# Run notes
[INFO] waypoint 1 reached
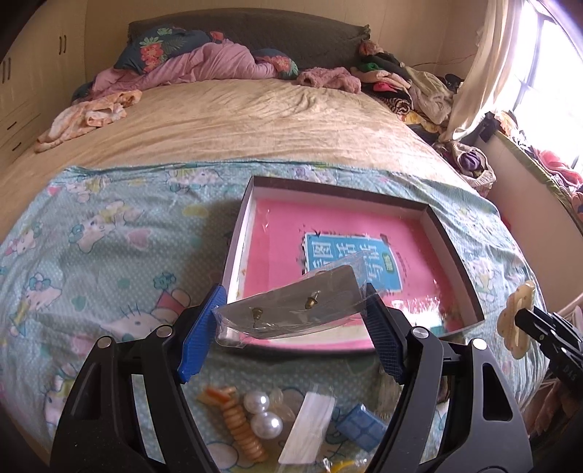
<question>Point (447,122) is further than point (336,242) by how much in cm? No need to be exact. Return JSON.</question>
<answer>{"result_cm": 97}</answer>
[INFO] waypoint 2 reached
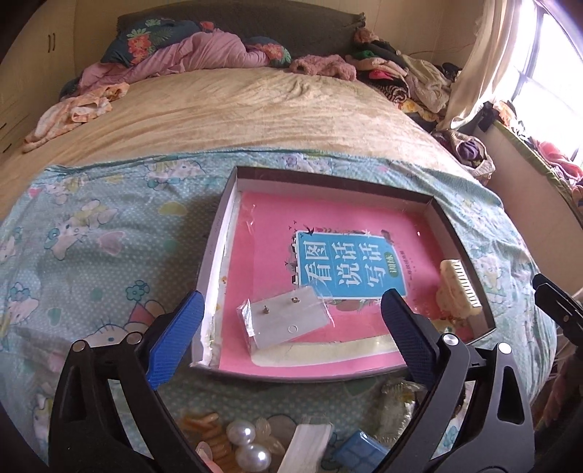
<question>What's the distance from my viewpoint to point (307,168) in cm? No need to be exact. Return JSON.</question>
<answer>{"result_cm": 35}</answer>
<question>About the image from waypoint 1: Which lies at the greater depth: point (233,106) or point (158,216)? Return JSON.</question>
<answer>{"result": "point (233,106)"}</answer>
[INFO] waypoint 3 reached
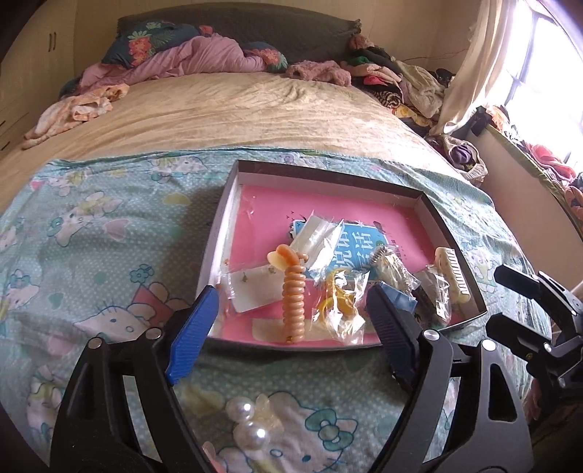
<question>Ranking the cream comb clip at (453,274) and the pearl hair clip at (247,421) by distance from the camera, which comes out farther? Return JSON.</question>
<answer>{"result": "cream comb clip"}</answer>
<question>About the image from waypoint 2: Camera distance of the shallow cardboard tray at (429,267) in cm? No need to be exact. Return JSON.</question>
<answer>{"result_cm": 25}</answer>
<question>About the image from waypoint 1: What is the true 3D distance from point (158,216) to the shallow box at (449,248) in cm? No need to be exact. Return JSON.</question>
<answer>{"result_cm": 42}</answer>
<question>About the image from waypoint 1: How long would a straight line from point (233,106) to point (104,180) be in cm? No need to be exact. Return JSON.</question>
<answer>{"result_cm": 51}</answer>
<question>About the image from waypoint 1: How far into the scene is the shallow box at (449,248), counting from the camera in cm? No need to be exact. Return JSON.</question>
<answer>{"result_cm": 28}</answer>
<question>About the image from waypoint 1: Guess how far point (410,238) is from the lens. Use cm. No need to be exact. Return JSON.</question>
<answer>{"result_cm": 32}</answer>
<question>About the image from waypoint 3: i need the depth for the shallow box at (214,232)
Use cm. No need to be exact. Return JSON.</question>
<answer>{"result_cm": 20}</answer>
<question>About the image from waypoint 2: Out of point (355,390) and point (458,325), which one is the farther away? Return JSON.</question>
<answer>{"result": "point (458,325)"}</answer>
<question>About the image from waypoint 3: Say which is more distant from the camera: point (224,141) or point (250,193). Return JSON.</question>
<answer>{"result": "point (224,141)"}</answer>
